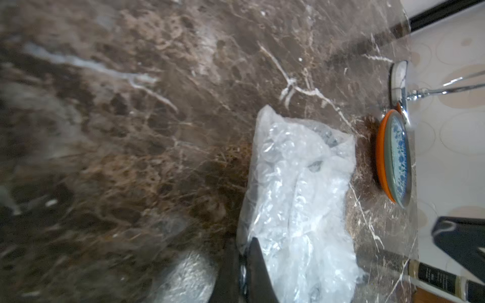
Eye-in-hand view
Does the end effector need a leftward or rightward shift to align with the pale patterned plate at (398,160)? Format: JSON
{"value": "right"}
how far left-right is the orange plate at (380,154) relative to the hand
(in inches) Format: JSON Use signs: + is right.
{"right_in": 8.3}
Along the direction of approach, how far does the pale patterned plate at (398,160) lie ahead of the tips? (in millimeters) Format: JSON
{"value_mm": 224}
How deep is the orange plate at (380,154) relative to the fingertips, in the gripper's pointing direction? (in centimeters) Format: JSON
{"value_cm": 16.3}
